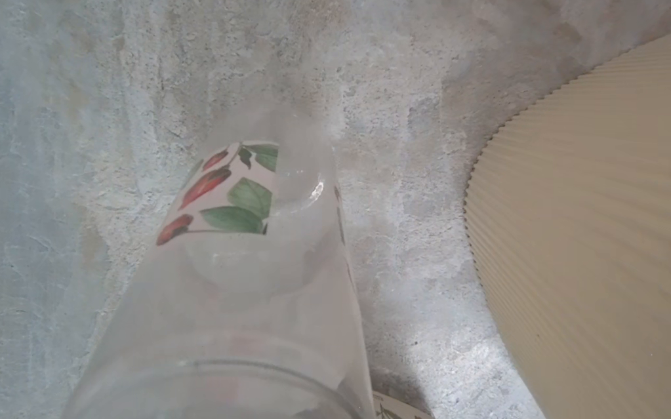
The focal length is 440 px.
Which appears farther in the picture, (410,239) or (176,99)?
(410,239)

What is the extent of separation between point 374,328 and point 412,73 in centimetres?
13.9

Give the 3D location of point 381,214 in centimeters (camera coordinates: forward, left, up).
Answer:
(24.6, -2.7, -0.2)

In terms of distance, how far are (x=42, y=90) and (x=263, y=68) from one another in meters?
0.102

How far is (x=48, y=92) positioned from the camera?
0.216 m

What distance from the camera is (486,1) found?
8.67 inches

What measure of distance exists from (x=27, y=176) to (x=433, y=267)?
0.214 meters

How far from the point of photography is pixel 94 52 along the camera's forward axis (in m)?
0.213

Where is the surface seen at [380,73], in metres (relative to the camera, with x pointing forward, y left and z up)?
(0.226, -0.024, 0.067)

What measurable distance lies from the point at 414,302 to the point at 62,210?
7.57 inches

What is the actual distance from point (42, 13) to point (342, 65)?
0.450ft

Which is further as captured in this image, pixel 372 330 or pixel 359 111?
pixel 372 330

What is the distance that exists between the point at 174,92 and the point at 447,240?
0.539 feet

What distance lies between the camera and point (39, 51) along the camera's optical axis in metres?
0.211

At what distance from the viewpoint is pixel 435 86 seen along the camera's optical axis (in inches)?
9.04

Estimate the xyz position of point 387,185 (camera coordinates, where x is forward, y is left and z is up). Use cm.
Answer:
(24.2, -3.0, 1.2)

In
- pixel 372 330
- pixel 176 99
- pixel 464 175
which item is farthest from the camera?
pixel 372 330

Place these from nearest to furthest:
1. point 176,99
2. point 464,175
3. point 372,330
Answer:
1. point 176,99
2. point 464,175
3. point 372,330

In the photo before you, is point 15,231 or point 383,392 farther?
point 383,392

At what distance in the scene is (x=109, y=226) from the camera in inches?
9.25

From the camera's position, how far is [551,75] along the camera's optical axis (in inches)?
9.18

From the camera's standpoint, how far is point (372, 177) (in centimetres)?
24.0

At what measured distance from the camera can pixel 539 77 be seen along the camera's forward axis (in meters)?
0.233
